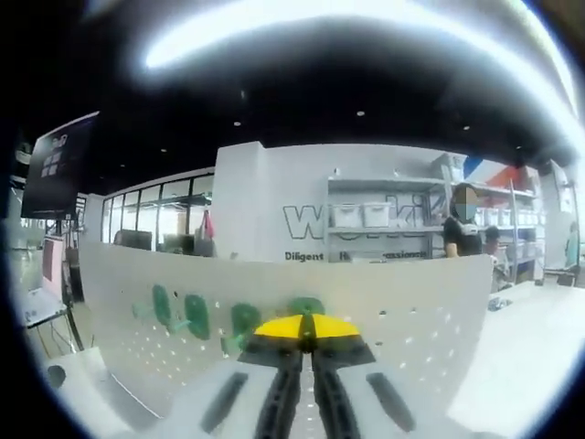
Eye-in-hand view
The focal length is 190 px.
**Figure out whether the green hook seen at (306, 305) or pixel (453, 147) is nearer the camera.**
The green hook seen at (306, 305)

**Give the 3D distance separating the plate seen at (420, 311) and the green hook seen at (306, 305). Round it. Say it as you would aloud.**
Nine centimetres

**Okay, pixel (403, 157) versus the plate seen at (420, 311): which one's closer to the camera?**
The plate seen at (420, 311)

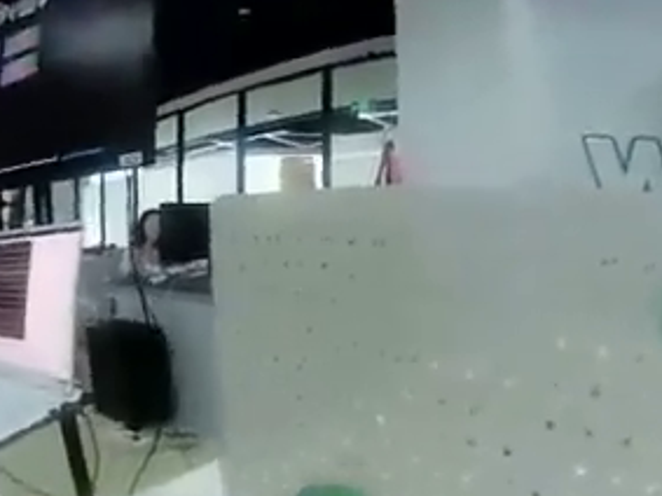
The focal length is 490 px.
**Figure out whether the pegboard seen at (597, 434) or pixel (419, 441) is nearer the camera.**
The pegboard seen at (597, 434)

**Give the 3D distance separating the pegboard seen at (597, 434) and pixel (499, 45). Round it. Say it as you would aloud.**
Two hundred seventy-five centimetres

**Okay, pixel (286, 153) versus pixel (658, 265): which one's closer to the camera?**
Pixel (658, 265)

